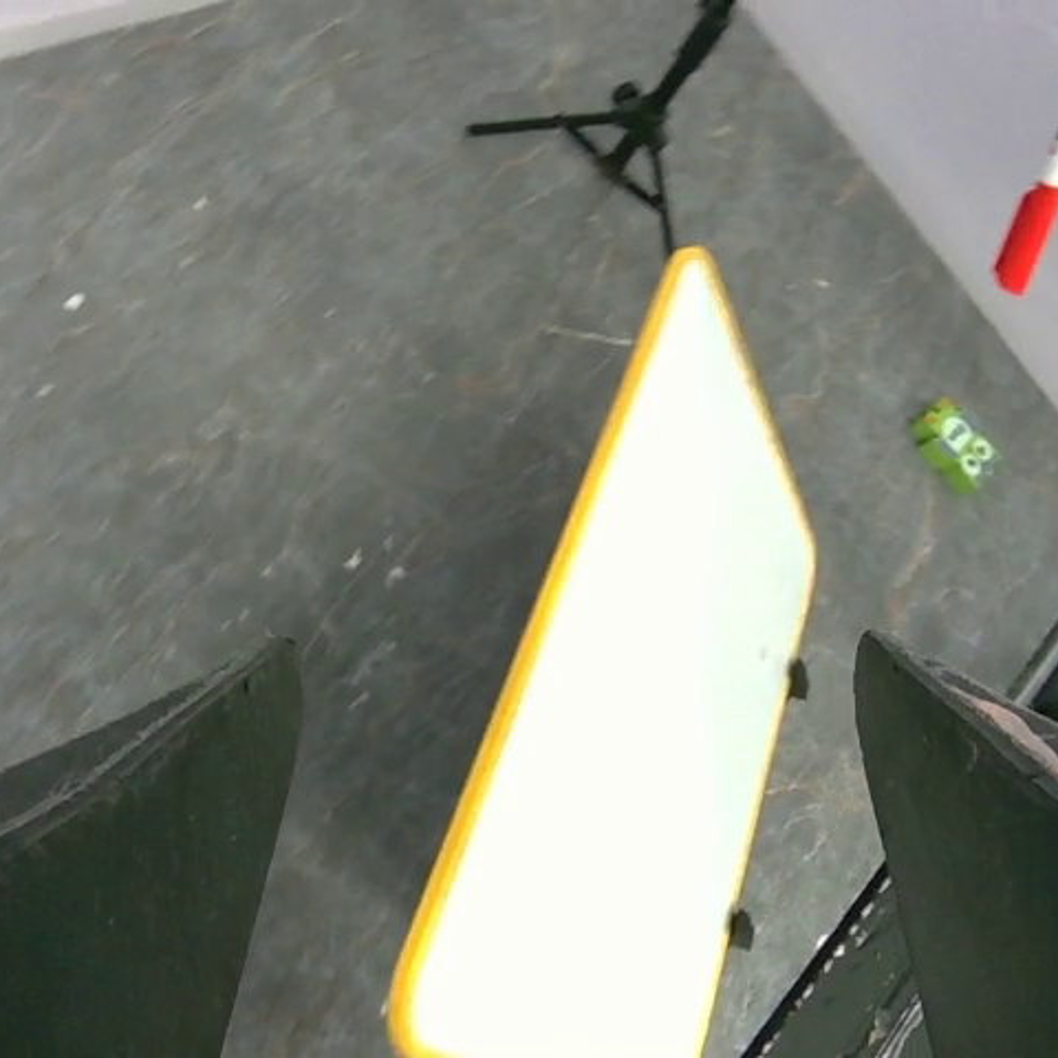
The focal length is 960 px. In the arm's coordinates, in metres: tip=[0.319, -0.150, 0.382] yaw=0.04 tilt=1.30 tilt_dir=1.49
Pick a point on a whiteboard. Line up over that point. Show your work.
Whiteboard: pixel (567, 937)
Spot straight below the gripper: (287, 838)
Error right in the image ≈ 0.086 m
Error up in the image ≈ -0.044 m
Image right, in the arm's axes = (cos(yaw), sin(yaw)) = (cos(0.04), sin(0.04)) = (0.999, 0.040)
Image up, in the arm's axes = (-sin(yaw), cos(yaw)) = (-0.040, 0.999)
Move = error right × image right + error up × image up = 0.086 × (0.999, 0.040) + (-0.044) × (-0.040, 0.999) = (0.088, -0.041) m
Goal = tip + move = (0.319, -0.150) + (0.088, -0.041) = (0.407, -0.191) m
Distance to move = √(0.088² + (-0.041)²) = 0.097 m
Lined up to begin with (within 0.02 m)? 0.097 ≥ 0.02, so no
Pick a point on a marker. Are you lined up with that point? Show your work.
Marker: pixel (1041, 203)
Spot straight below the gripper: (287, 838)
Error right in the image ≈ 0.205 m
Error up in the image ≈ 0.199 m
Image right, in the arm's axes = (cos(yaw), sin(yaw)) = (cos(0.04), sin(0.04)) = (0.999, 0.040)
Image up, in the arm's axes = (-sin(yaw), cos(yaw)) = (-0.040, 0.999)
Move = error right × image right + error up × image up = 0.205 × (0.999, 0.040) + 0.199 × (-0.040, 0.999) = (0.197, 0.207) m
Goal = tip + move = (0.319, -0.150) + (0.197, 0.207) = (0.516, 0.057) m
Distance to move = √(0.197² + 0.207²) = 0.286 m
Lined up (within 0.02 m)? 0.286 ≥ 0.02, so no
